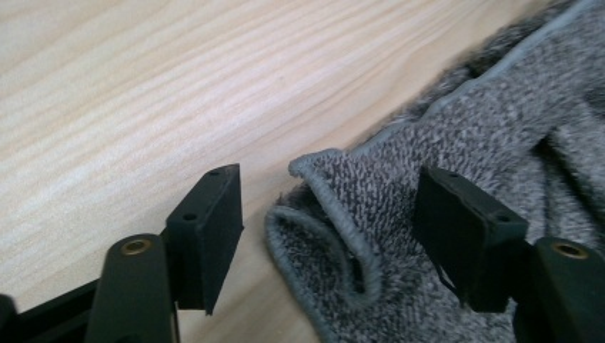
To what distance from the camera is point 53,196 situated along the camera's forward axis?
11.1 centimetres

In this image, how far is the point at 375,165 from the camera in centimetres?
10.0

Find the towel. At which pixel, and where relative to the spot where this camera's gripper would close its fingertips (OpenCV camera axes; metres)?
(457, 143), offset (0.045, -0.016, -0.003)

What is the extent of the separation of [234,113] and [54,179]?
72mm

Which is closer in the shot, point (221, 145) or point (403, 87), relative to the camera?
point (221, 145)

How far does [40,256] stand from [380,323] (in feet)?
0.376

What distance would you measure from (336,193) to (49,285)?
0.325 ft

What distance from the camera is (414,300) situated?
0.326ft

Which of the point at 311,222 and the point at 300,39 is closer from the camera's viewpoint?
the point at 311,222

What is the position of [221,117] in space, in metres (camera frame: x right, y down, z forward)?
(-0.034, -0.023, 0.134)

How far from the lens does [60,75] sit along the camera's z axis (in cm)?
12.7

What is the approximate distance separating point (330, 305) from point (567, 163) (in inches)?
5.28

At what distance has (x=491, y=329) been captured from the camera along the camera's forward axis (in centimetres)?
10.3

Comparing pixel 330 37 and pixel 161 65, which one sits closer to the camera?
pixel 161 65

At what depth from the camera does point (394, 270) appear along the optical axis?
10.0cm

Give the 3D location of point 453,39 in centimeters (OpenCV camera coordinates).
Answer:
(9.0, -7.8, 18.1)

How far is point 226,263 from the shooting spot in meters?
0.084

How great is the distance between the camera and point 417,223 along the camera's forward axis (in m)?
0.097
